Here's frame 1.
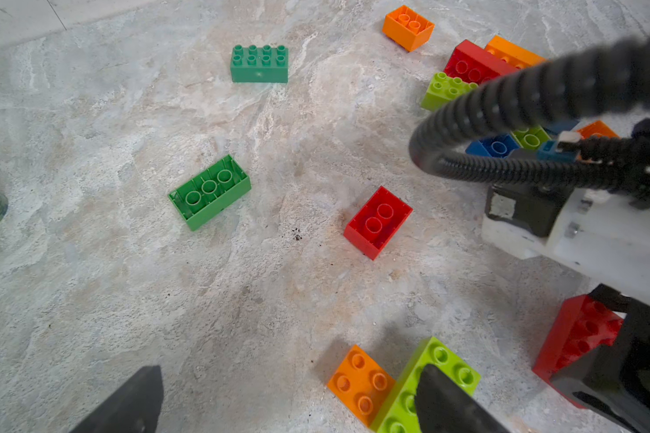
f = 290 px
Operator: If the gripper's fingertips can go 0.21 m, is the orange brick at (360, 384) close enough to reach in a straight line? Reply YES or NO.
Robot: YES
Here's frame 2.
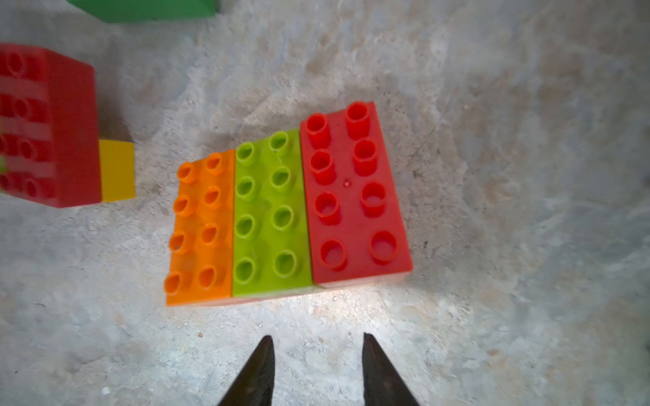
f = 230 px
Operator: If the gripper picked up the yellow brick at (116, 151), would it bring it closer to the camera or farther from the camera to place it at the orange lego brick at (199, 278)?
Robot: closer
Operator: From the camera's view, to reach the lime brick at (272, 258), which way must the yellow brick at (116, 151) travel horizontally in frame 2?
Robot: right
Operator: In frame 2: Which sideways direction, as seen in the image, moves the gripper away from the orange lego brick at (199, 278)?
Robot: right
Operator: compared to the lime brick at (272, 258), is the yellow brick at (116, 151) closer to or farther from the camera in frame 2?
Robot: farther
